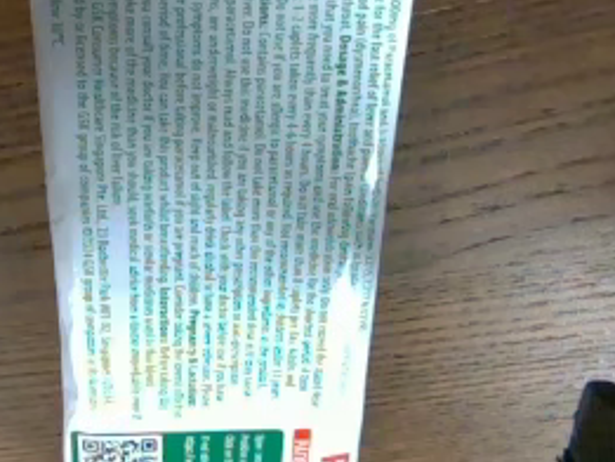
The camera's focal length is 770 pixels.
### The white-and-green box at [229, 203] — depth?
10.8 centimetres

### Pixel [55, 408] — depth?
15.2 centimetres

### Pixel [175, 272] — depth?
11.1 centimetres

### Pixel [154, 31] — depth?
9.6 centimetres

